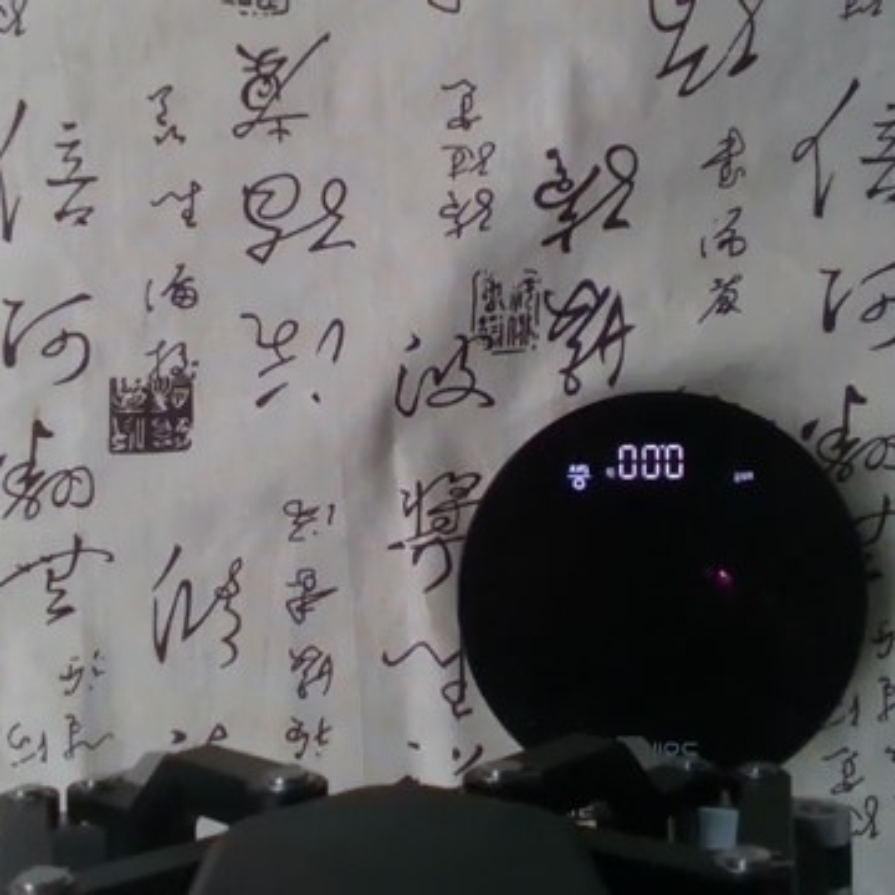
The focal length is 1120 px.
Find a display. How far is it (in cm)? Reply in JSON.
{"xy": [665, 575], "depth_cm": 40.1}
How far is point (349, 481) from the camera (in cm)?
41.5
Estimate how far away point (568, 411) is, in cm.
42.1
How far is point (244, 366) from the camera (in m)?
0.414
